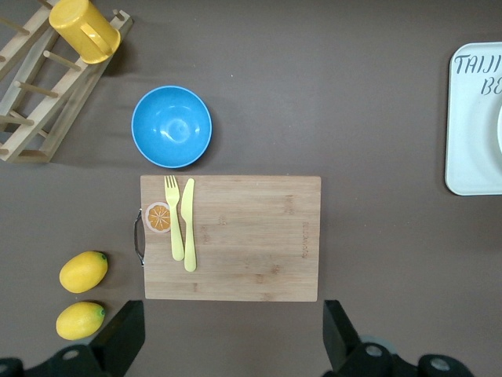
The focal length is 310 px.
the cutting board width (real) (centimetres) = 32.1
